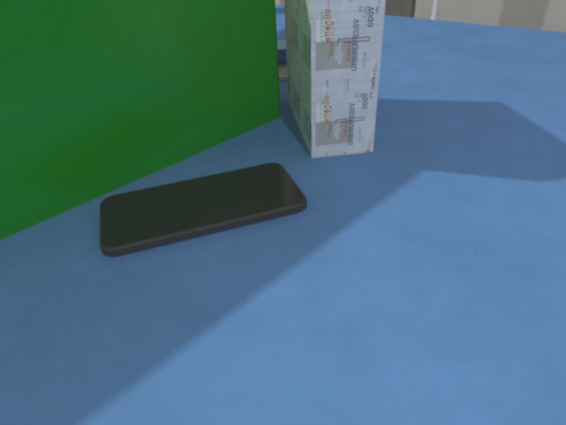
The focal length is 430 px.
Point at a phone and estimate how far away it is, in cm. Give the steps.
Pixel: (197, 208)
Endpoints: (100, 229), (294, 182)
Size in pixels = √((294 - 100)² + (229 - 182)²) = 200 px
Real size ≈ 14.4 cm
Distance = focal length · real size / size in pixels = 430 · 14.4 / 200 = 31.0 cm
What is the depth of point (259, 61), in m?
0.412
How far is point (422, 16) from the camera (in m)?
4.346
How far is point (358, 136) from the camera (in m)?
0.374
